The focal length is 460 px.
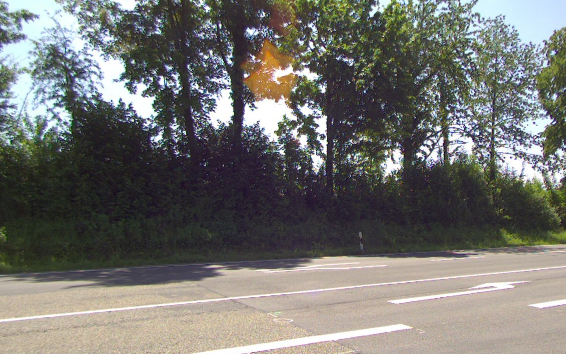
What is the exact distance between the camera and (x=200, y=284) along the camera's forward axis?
9074 millimetres

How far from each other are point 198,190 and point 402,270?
37.9 ft

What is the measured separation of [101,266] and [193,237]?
6.26 m

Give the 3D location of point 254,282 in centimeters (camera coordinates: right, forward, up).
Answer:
(-59, 931, -208)

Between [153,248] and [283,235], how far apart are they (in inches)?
240

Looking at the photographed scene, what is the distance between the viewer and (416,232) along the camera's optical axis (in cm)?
2588

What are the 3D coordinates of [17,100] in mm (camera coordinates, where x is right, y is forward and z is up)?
(-9770, 17669, 2690)

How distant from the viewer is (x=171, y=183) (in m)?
20.1

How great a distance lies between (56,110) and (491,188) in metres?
28.5

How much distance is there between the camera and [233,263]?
516 inches

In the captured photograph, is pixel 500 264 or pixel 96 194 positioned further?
pixel 96 194

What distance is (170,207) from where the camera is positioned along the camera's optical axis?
63.3ft

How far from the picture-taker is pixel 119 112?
1987 cm

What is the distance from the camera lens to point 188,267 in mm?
12339

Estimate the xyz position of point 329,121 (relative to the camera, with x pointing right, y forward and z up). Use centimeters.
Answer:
(261, 2552, 294)

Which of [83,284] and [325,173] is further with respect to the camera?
[325,173]

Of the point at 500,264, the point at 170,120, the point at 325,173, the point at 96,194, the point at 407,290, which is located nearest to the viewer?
the point at 407,290

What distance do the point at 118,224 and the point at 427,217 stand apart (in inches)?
711

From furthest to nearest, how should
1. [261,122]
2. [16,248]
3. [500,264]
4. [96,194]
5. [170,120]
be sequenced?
[261,122], [170,120], [96,194], [16,248], [500,264]

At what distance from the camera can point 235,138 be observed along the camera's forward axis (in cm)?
2255

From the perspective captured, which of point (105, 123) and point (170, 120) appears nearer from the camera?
point (105, 123)

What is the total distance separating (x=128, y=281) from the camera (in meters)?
9.27

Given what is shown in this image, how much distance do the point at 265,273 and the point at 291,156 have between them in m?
14.9
